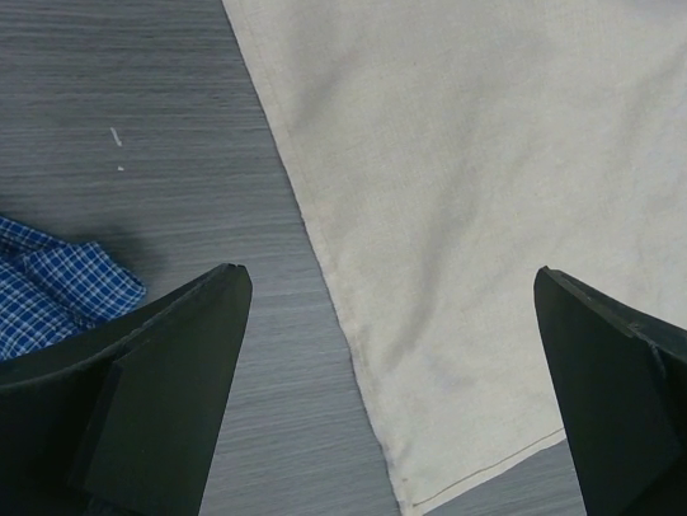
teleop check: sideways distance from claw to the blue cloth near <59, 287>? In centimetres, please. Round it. About 17 cm left, I think.
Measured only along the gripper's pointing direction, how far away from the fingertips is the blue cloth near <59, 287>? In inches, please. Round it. Estimated 2 in.
